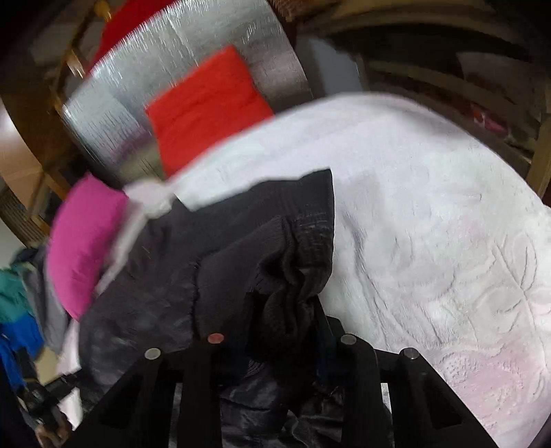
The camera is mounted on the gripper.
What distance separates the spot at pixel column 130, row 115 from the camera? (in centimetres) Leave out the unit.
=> 54
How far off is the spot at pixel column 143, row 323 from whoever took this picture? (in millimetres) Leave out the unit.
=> 177
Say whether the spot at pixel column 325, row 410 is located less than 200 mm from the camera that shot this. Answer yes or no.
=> yes
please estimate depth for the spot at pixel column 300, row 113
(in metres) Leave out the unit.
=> 0.38
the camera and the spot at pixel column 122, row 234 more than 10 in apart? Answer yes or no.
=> yes
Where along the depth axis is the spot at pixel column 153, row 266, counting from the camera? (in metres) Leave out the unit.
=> 0.24
